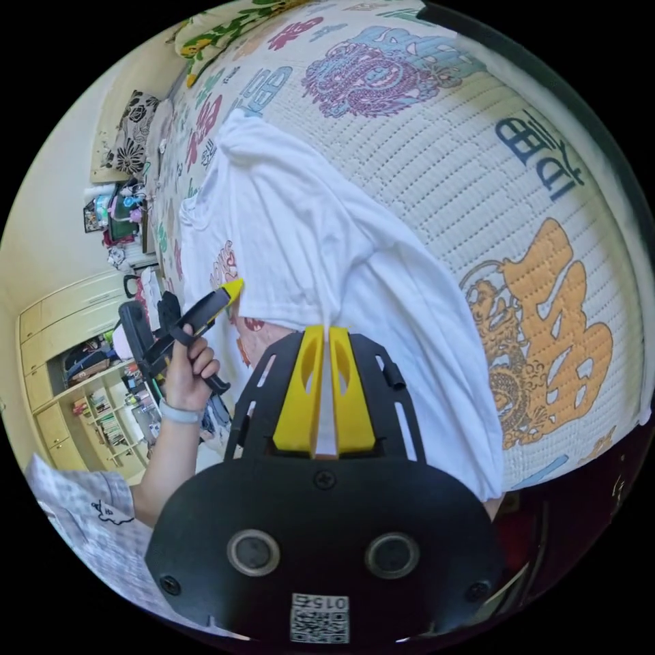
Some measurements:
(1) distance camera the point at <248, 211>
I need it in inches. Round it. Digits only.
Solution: 7
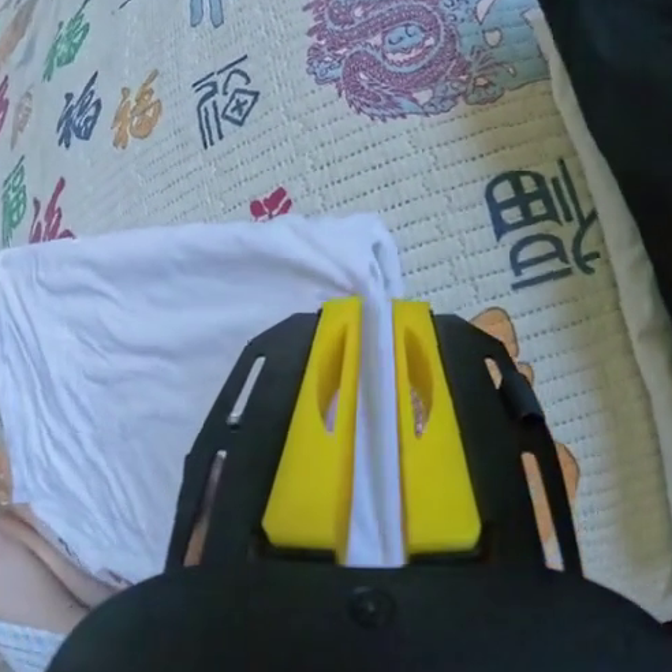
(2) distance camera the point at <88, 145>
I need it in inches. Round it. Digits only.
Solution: 11
